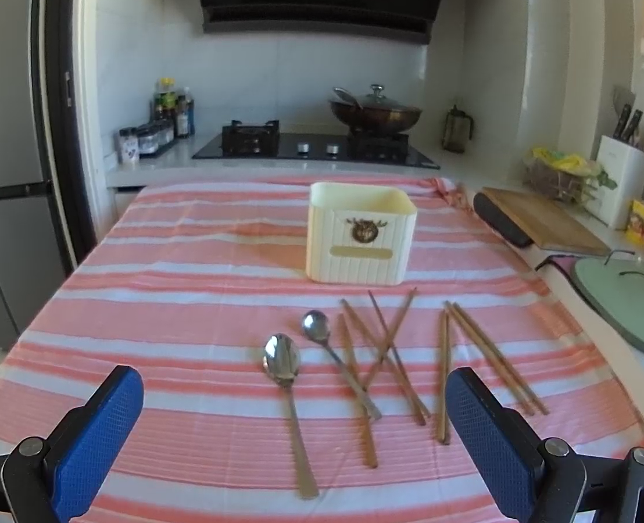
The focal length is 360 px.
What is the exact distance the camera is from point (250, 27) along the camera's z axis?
3.710ft

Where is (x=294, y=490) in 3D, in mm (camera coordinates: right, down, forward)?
(-20, 200, 267)

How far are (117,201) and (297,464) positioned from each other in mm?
948

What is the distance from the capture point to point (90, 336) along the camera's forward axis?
1.323 ft

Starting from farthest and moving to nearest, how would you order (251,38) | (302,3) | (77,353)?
(251,38) → (302,3) → (77,353)

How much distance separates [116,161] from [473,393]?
3.681 ft

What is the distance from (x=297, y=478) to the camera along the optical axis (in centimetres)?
27.9

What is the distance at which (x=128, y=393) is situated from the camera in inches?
3.64

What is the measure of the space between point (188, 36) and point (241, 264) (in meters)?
1.166

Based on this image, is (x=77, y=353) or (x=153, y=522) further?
(x=77, y=353)

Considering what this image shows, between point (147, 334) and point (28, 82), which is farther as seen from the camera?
point (28, 82)

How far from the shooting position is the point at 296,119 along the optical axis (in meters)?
1.408

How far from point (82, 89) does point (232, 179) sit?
1.612 feet

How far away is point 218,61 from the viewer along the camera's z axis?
125.3 cm

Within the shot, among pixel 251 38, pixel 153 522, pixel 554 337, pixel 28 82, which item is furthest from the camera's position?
pixel 251 38

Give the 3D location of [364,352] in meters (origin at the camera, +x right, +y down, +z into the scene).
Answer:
(0.053, 0.112, 0.434)

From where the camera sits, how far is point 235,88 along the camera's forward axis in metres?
1.318

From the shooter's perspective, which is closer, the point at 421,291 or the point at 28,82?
the point at 421,291

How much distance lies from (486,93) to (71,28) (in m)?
1.363

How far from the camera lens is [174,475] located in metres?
0.262

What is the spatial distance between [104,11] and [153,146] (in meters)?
0.472

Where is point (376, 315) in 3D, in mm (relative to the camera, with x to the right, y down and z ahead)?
(77, 75, 500)

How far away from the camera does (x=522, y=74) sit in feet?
2.969
